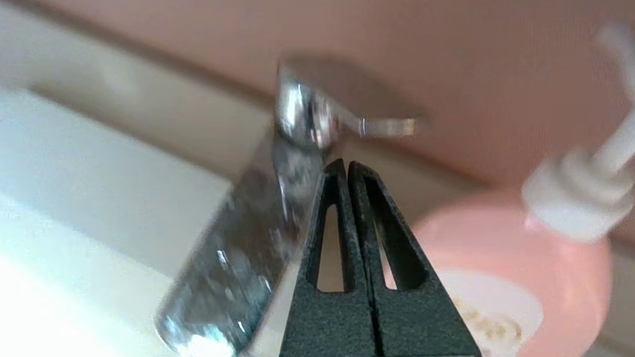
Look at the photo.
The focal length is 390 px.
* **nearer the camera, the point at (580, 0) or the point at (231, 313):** The point at (231, 313).
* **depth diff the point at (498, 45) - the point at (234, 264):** 9 centimeters.
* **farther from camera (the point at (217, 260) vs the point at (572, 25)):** The point at (572, 25).
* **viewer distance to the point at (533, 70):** 21 centimeters.
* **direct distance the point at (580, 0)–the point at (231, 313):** 21 centimeters.
